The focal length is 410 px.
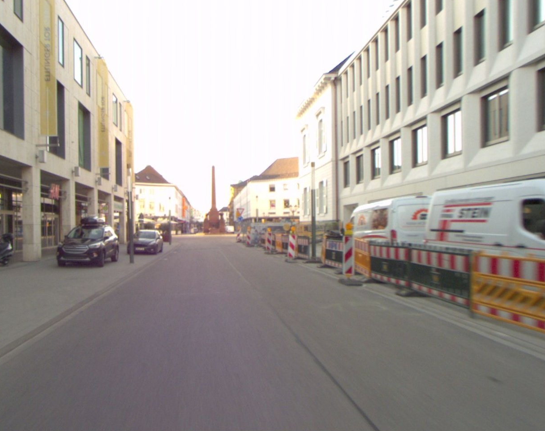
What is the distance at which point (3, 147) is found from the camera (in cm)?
1378

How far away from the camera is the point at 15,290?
945 cm

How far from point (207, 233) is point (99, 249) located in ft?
168

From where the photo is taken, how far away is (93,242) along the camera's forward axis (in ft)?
49.2

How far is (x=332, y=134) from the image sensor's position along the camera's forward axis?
3337 centimetres

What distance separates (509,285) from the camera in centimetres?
655

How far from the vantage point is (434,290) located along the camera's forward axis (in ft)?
27.1

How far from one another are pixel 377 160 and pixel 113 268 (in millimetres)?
17703

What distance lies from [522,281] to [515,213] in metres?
3.11

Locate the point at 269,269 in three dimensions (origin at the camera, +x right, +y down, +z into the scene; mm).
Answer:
(-296, 2087, 15938)

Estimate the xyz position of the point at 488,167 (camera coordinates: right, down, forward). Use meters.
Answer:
(7.41, -1.67, 16.64)

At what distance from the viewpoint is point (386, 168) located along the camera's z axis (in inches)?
996

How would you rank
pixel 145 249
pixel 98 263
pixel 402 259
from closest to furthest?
pixel 402 259, pixel 98 263, pixel 145 249

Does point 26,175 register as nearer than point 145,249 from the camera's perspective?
Yes

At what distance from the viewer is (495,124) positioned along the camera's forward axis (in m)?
17.4

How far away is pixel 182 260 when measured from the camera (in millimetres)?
19899

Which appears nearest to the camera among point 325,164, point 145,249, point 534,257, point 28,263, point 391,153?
point 534,257

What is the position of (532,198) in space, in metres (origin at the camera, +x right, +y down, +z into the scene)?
(4.60, -0.29, 8.70)

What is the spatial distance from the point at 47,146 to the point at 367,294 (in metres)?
14.6

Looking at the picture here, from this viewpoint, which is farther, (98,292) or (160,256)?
(160,256)

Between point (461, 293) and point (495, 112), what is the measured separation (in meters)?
12.2

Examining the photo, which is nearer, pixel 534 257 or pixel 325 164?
pixel 534 257

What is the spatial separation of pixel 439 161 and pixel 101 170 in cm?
2099
